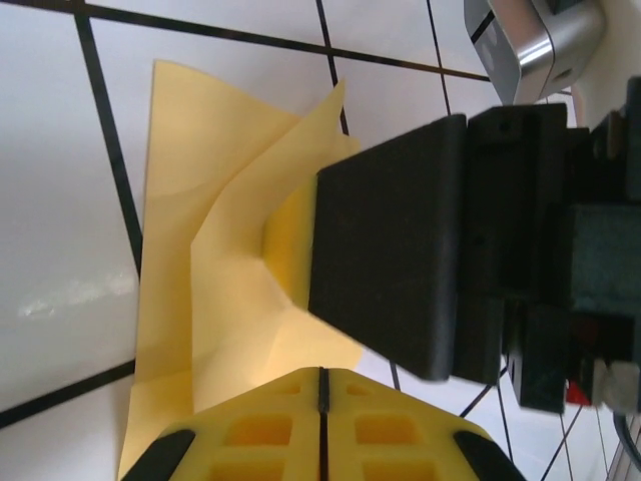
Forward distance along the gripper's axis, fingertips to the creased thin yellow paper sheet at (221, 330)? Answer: About 0.034 metres
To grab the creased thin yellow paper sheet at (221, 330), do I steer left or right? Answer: Left
